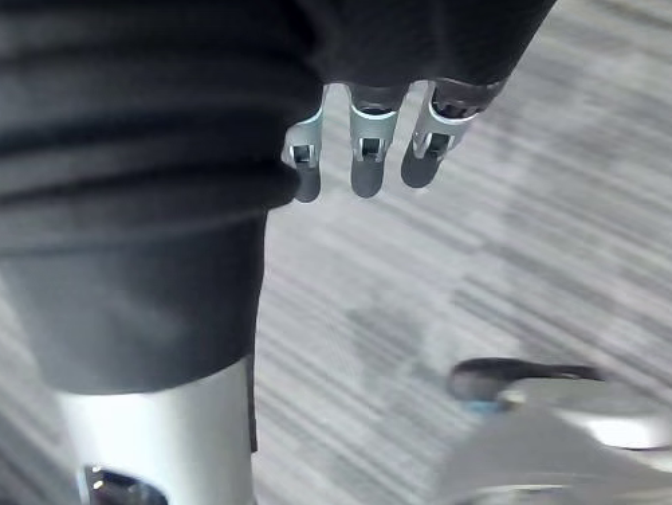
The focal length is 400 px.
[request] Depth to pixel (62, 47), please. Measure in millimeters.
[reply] 41 millimeters, roughly.
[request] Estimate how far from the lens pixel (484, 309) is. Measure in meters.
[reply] Looks like 0.574 meters.
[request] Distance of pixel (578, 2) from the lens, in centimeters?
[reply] About 57.0 centimeters from the camera.
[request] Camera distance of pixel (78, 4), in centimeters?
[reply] Roughly 4.0 centimeters from the viewpoint.
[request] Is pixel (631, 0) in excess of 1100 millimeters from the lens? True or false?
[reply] False
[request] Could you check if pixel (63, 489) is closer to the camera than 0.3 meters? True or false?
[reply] False
